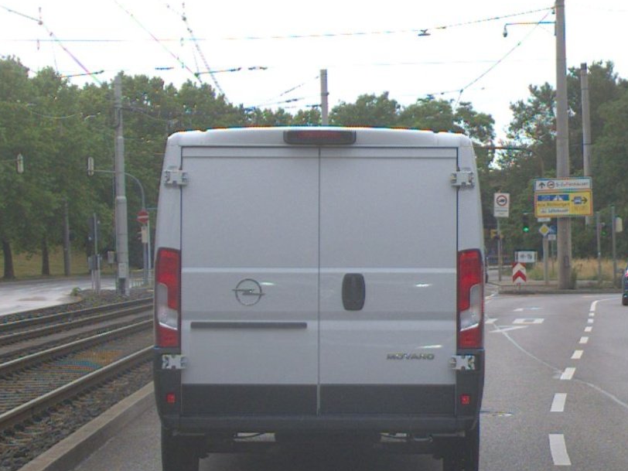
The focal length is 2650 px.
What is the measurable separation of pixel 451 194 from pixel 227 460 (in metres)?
2.23

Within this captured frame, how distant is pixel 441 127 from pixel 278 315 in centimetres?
145

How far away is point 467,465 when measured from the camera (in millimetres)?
16098

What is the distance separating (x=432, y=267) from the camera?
50.5 feet

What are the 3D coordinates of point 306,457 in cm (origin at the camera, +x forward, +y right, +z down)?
(1618, -5, 135)

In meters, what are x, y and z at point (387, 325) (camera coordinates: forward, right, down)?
(15.43, 0.43, 0.53)

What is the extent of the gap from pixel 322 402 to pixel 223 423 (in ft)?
1.94

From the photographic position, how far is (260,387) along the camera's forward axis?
1543cm

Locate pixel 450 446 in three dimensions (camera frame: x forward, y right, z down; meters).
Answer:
(15.51, 0.80, 1.23)

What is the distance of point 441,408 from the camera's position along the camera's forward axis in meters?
15.4

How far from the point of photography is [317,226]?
15.4 metres

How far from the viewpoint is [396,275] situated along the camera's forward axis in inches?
607

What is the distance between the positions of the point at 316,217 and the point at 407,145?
68 cm

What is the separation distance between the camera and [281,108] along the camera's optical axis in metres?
15.4

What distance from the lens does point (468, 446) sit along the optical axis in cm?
1558

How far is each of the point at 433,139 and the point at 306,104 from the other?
767 millimetres

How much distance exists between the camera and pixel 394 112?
1543 cm
